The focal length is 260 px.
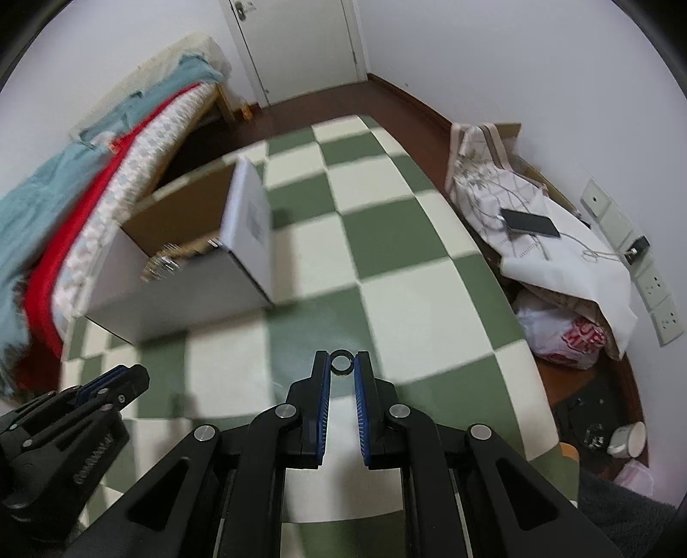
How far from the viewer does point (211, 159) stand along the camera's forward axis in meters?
1.353

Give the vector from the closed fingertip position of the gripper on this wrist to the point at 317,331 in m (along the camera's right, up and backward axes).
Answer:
(-0.018, 0.009, -0.050)

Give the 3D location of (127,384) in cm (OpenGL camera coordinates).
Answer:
(-13.3, -5.7, -11.6)

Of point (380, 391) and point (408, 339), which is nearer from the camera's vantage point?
point (380, 391)

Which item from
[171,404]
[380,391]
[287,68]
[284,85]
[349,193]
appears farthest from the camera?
[284,85]

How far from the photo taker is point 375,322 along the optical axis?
17.5 centimetres

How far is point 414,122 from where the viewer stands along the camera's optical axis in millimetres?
1150

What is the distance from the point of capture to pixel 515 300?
0.572 m

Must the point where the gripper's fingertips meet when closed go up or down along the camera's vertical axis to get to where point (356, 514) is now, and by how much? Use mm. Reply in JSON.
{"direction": "down", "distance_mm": 94}

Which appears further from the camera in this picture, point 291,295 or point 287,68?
point 287,68

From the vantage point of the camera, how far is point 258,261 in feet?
0.601

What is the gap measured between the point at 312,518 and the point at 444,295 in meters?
0.171

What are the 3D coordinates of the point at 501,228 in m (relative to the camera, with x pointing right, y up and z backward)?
(0.350, 0.138, -0.495)

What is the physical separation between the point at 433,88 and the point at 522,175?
29.59 inches

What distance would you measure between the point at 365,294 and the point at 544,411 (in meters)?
0.152

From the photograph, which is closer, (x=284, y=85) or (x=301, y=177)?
(x=301, y=177)

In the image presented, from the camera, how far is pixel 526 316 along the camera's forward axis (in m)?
0.487

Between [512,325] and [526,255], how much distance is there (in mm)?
403

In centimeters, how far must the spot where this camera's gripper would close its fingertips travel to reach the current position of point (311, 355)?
4.8

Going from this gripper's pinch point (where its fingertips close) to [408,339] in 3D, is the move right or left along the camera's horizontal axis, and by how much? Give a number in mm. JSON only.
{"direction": "right", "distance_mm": 42}

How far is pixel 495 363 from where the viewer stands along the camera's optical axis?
145mm

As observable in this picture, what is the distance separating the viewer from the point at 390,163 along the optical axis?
0.264 m

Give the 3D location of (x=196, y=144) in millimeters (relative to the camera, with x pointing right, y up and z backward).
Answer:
(-1155, 1164, -1625)

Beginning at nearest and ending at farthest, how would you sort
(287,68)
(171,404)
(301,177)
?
1. (171,404)
2. (301,177)
3. (287,68)

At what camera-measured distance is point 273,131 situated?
1362 mm

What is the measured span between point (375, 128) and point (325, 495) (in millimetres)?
403

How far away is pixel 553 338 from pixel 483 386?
0.451m
